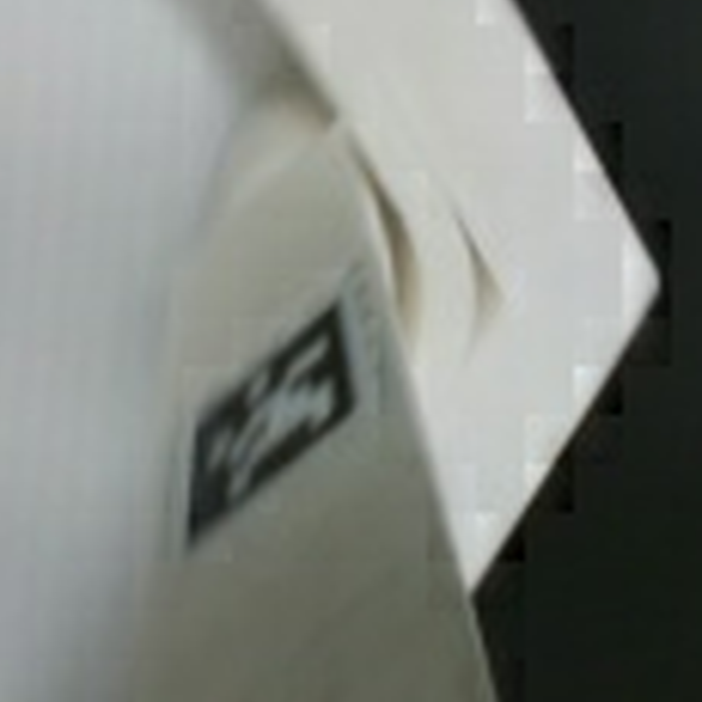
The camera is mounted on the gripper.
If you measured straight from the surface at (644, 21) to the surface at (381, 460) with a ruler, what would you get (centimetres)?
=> About 12.2 centimetres.
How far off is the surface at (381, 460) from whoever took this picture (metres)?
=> About 0.093 metres.
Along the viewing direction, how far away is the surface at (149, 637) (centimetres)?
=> About 9.7 centimetres.
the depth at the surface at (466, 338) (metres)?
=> About 0.173 metres.
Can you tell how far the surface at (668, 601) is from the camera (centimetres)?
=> About 22.0 centimetres.
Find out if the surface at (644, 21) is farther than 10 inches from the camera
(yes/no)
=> No.
